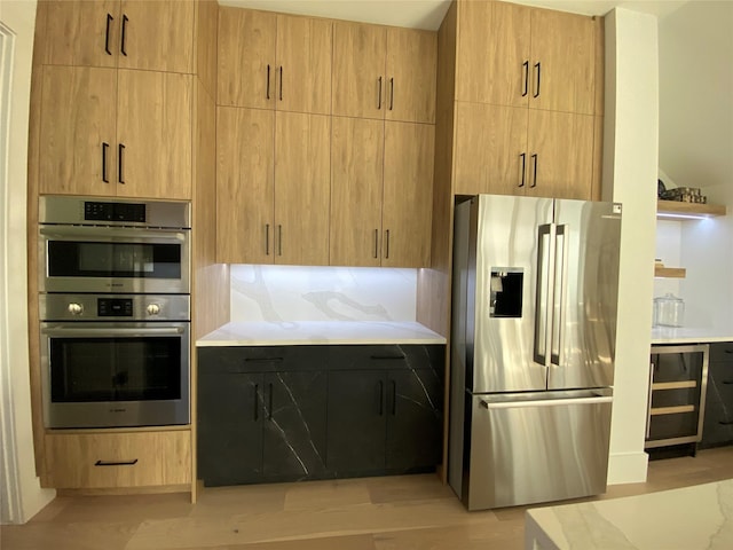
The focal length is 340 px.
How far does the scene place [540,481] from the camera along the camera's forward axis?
1.95m

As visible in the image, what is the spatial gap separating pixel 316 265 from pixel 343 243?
0.77ft

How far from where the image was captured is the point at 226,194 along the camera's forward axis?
87.7 inches

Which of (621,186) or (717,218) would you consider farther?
(717,218)

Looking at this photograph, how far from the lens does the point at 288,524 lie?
1.79 m

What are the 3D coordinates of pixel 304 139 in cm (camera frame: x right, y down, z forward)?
(-41, -90, 227)

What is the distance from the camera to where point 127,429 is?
73.1 inches

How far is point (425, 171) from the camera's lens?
2.39 meters

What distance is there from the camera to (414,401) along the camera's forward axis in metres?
2.13

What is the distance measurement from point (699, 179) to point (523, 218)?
2.39 meters

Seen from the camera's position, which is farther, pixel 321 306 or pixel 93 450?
pixel 321 306

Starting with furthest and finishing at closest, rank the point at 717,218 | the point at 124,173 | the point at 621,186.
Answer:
the point at 717,218 → the point at 621,186 → the point at 124,173

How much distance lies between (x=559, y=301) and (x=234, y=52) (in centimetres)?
248

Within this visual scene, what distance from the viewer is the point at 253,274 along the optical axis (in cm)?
262

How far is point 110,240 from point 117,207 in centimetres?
18

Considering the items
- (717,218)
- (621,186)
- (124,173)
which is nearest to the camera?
(124,173)

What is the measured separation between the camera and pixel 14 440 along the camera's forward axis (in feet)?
5.60

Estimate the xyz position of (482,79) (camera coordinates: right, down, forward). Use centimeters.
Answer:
(72, -121, 212)

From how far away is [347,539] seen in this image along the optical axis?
1.71 meters

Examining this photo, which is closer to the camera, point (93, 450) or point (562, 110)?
point (93, 450)

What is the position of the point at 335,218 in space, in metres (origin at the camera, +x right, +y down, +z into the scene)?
(-0.21, -0.39, 2.33)

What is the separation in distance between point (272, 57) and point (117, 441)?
2447mm

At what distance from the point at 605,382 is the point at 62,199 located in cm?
318
